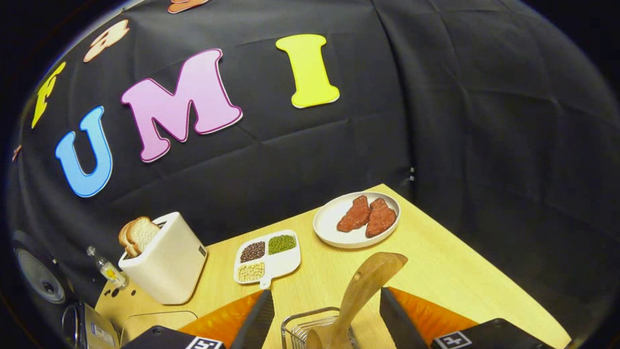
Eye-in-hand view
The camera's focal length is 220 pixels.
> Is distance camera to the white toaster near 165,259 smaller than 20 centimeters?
nope
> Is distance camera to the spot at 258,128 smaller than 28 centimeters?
nope
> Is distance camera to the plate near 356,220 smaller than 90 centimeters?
yep
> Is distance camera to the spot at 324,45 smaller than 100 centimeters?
yep
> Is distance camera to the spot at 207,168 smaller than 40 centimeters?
nope
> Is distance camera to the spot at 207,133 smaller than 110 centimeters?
yep
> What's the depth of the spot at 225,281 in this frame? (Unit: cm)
38.9
